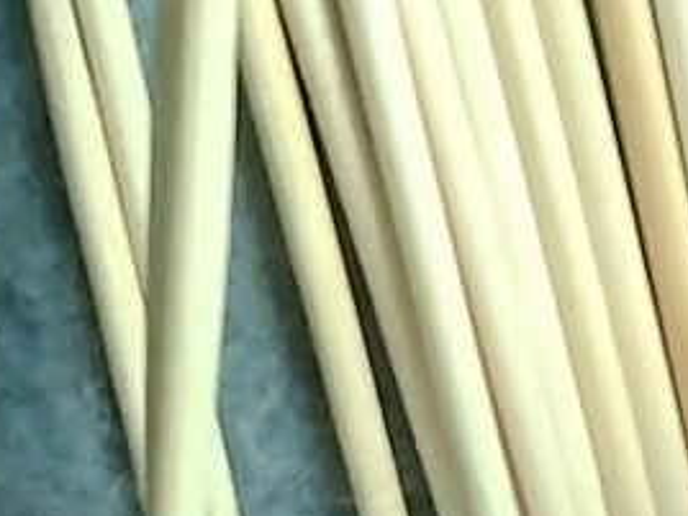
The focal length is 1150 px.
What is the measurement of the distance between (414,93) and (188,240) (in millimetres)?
32

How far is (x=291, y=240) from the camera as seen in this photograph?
13.2 cm

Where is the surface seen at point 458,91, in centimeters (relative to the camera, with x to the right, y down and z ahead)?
(1.2, -1.8, 13.2)

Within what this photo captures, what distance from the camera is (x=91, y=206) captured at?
0.129 metres

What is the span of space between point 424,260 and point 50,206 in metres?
0.043

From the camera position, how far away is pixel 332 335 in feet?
0.436

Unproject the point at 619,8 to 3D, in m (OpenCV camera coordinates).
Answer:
(0.030, -0.027, 0.136)

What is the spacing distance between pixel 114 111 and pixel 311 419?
0.141 ft

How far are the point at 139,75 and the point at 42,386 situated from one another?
3.8cm

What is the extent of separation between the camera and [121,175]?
0.129 metres

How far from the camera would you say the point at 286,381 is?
13.7 centimetres

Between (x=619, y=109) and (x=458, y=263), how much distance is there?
2.5 cm

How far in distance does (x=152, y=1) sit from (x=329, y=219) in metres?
0.031

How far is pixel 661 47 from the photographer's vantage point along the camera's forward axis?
138 mm

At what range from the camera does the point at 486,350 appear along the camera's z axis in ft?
0.447

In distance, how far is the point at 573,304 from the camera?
0.452 feet

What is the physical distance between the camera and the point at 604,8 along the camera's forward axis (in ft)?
0.447

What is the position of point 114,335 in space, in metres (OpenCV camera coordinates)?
(-0.026, 0.009, 0.131)
